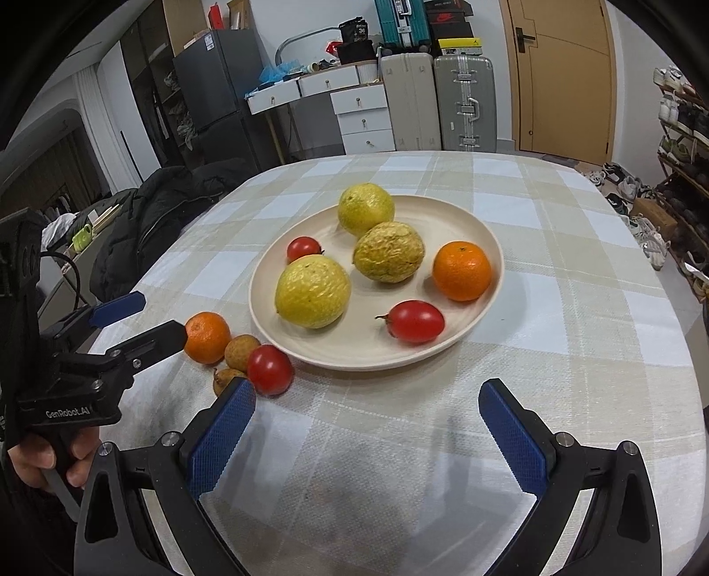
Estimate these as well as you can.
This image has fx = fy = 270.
What's the straight distance from the surface at (x=310, y=316) over to the surface at (x=308, y=506)?
[A] 11.4 cm
[B] 3.9 cm
[C] 6.6 cm
[D] 2.3 cm
[A] 11.4 cm
Range to the surface at (x=344, y=84)?
[A] 74.0 cm
[B] 130.1 cm
[B] 130.1 cm
camera to the surface at (x=287, y=525) distance pls
[A] 10.6 cm
[B] 6.2 cm
[C] 30.4 cm
[D] 17.9 cm
[A] 10.6 cm
Could you estimate how far the surface at (x=320, y=342) is from the camera?
[A] 10.2 cm
[B] 18.2 cm
[B] 18.2 cm
